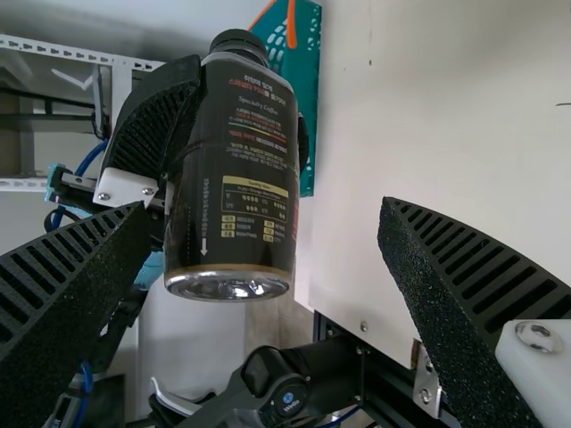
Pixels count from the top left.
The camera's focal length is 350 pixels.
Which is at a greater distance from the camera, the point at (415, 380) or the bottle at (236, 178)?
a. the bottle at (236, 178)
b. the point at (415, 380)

b

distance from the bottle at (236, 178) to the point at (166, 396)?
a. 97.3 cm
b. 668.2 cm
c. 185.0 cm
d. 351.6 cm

c

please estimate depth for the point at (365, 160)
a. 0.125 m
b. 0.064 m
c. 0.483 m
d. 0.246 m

c

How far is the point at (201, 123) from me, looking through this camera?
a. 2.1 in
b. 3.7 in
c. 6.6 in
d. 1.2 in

c

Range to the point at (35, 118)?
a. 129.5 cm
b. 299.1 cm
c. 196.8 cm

a

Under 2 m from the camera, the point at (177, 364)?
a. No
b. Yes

a

